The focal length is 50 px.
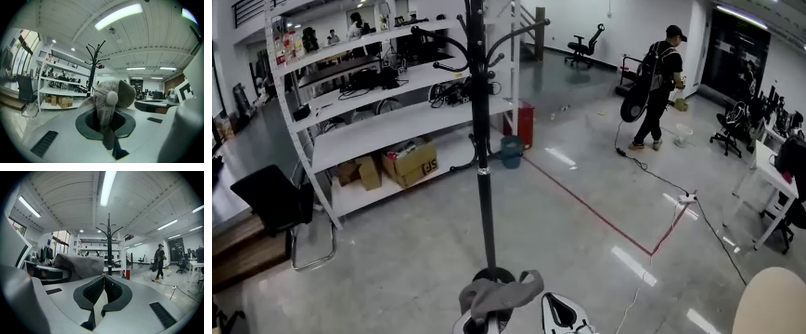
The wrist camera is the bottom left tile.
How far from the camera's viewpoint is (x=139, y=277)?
2.086 meters

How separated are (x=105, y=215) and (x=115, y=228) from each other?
0.962m

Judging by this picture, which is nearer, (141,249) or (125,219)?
(125,219)

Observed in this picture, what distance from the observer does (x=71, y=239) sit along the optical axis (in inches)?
222.77

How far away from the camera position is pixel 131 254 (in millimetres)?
4505

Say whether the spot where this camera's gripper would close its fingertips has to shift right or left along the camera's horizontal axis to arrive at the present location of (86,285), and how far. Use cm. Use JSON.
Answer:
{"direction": "left", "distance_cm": 2.2}

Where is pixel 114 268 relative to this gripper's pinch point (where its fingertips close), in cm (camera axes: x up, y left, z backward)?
(-61.0, -39.0, -179.4)

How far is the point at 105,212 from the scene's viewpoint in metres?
1.584

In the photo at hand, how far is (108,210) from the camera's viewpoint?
1.473 m

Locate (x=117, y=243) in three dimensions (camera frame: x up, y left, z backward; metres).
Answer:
(0.493, -0.687, -2.434)

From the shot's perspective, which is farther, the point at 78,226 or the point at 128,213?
the point at 78,226

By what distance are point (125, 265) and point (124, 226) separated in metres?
2.166

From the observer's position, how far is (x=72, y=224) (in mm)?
2028

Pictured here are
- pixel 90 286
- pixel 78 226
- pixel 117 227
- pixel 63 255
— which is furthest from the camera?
pixel 117 227

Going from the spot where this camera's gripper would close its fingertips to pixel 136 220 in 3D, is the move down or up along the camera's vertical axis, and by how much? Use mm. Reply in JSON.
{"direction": "up", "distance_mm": 1508}

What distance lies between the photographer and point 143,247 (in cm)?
399.5

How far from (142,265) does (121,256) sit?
12.693ft

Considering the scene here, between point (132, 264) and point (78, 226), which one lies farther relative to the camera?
point (132, 264)

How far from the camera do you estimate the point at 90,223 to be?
217.7 centimetres

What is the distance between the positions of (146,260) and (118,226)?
414.2cm

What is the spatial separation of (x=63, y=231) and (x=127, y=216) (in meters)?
6.297

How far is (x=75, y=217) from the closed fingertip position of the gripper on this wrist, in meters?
2.553

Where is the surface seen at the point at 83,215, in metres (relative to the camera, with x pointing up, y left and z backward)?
(1.549, 0.886, -1.607)

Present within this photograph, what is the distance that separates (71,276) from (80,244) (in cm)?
176.5

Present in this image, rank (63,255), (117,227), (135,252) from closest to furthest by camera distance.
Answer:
(63,255), (117,227), (135,252)

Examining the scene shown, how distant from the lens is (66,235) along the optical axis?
4.845 meters

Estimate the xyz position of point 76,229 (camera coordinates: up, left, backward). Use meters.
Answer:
(1.253, 1.548, -2.223)
